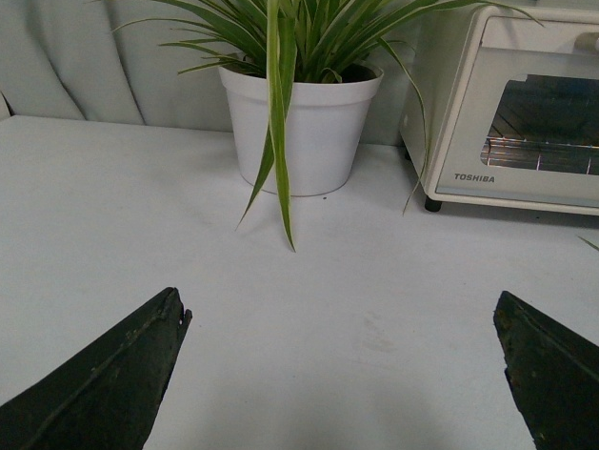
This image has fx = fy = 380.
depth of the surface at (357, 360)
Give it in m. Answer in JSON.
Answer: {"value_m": 0.257}
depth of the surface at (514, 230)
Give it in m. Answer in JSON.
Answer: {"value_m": 0.417}
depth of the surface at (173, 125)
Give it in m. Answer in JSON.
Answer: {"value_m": 0.598}
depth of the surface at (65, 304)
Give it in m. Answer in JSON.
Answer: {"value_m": 0.281}
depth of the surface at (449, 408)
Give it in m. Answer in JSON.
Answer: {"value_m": 0.231}
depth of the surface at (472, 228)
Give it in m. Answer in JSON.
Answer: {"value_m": 0.414}
